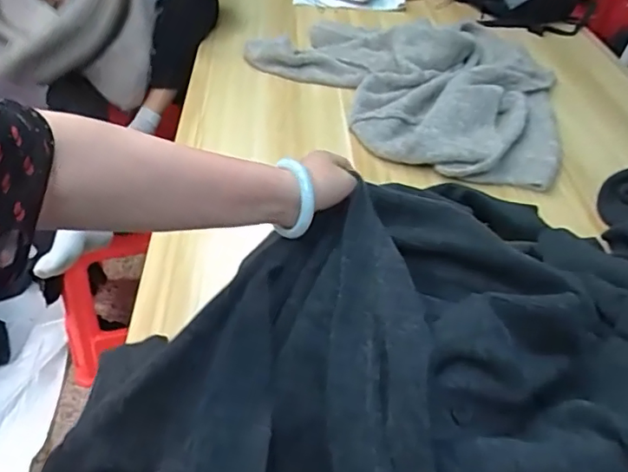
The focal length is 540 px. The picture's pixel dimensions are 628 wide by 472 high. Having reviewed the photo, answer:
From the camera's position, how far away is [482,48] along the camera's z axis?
123.5 centimetres

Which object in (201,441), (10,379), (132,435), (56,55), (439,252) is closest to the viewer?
(201,441)

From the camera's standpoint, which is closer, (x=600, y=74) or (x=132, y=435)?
(x=132, y=435)

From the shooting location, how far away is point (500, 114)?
3.434 ft

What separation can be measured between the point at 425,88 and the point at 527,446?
78.4 cm

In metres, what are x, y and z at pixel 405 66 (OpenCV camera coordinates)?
(0.181, -0.335, 1.071)

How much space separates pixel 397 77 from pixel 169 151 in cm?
74.7

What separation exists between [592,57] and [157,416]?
115.0 centimetres

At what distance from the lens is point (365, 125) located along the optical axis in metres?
0.97

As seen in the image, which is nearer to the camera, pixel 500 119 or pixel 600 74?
pixel 500 119

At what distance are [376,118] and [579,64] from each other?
50.6 cm

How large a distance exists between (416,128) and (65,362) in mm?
1058

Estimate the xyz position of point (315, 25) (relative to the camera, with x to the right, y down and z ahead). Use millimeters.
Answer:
(3, -500, 1286)

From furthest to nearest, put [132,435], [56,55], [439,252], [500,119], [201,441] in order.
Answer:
[56,55]
[500,119]
[439,252]
[132,435]
[201,441]

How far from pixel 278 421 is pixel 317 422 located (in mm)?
30

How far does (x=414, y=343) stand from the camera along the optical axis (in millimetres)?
407

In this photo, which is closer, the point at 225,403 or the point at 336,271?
the point at 225,403

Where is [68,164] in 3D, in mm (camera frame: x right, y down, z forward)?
(-176, -51, 388)

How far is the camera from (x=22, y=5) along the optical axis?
3.850ft

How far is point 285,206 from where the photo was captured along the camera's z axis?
45.9 centimetres

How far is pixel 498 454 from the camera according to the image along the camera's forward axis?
1.288ft

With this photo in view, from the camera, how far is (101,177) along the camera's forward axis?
0.40 m

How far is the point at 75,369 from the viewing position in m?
1.36
